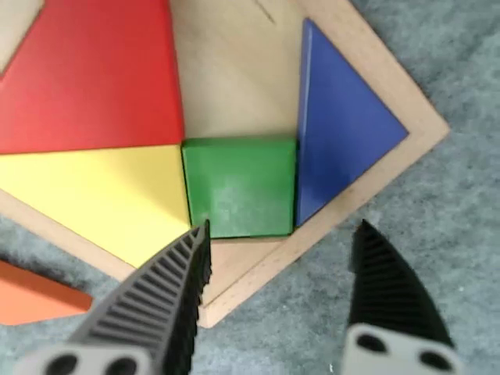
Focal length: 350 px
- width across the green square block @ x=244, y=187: 3.6 cm
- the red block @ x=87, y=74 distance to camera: 10.0 cm
